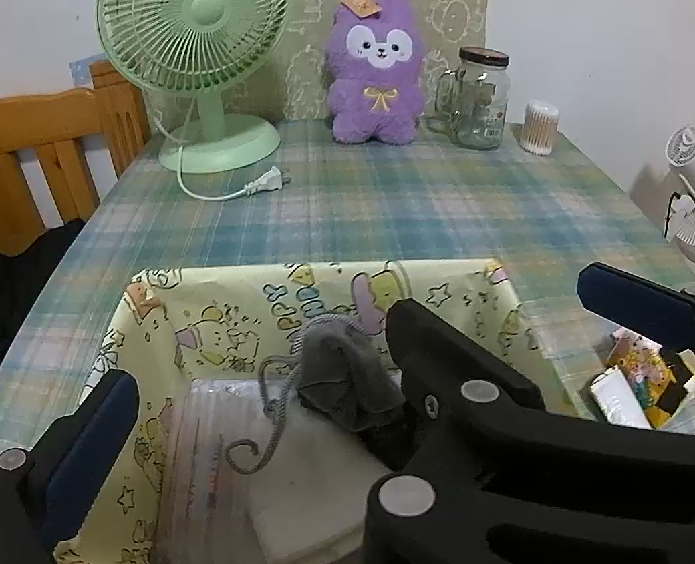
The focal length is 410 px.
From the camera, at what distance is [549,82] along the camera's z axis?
59.3 cm

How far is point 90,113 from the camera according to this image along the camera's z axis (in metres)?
0.53

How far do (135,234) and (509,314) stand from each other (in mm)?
358

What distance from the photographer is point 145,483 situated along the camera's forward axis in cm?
16.0

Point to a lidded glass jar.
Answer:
(477, 100)

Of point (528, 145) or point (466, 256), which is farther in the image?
point (528, 145)

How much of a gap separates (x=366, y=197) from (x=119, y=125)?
0.42 metres

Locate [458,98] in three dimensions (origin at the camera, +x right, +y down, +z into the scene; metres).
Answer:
(0.161, -0.252, 0.521)

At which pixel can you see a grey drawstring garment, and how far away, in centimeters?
(340,374), 17.1 centimeters

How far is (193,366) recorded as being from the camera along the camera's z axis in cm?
23.5

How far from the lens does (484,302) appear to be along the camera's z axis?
8.30 inches

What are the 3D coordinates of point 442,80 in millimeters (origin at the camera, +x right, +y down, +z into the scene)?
(153, -304, 566)

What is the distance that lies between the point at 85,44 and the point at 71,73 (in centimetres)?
5.9

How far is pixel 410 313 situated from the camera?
0.10 meters

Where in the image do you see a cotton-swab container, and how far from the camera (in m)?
(540, 127), 0.528 m

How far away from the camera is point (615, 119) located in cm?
64.0

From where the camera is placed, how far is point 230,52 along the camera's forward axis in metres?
0.37

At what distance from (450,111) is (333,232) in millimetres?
308

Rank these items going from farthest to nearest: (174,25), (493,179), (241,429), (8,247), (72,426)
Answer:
1. (8,247)
2. (493,179)
3. (174,25)
4. (241,429)
5. (72,426)

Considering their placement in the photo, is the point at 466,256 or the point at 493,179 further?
the point at 493,179
